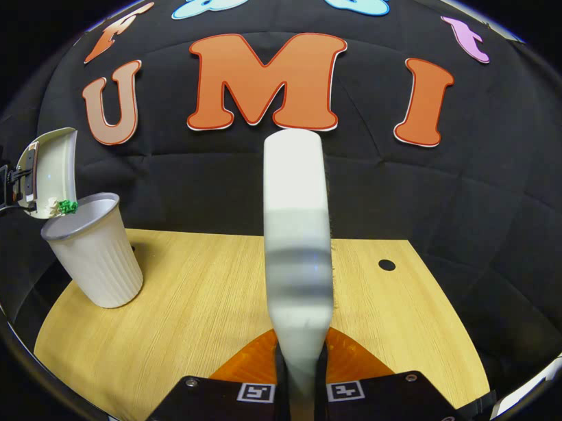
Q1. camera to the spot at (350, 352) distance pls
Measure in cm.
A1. 9.0 cm

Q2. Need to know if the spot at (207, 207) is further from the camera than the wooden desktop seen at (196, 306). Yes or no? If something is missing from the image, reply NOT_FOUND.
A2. yes

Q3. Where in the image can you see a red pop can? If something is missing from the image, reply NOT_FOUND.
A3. NOT_FOUND

